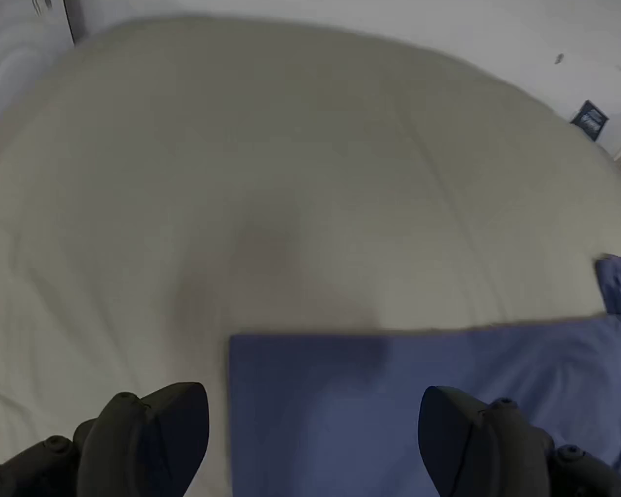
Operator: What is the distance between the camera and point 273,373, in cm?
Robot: Approximately 15.1 centimetres
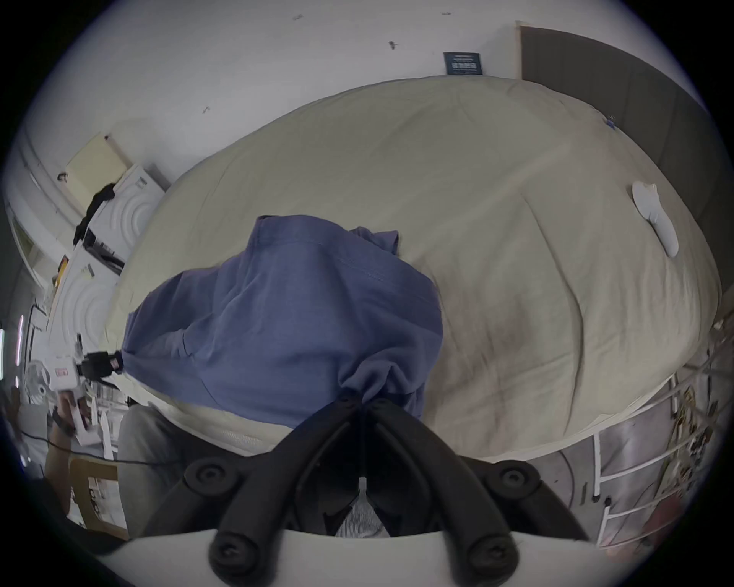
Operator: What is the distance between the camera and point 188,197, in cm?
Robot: Approximately 54.1 centimetres
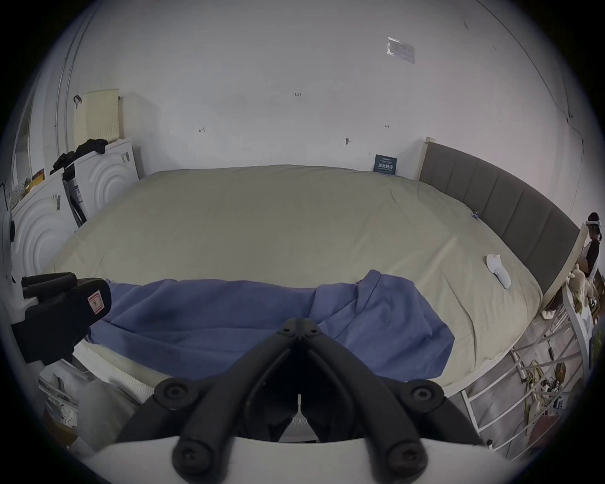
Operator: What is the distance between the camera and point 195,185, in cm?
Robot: Approximately 70.1 centimetres
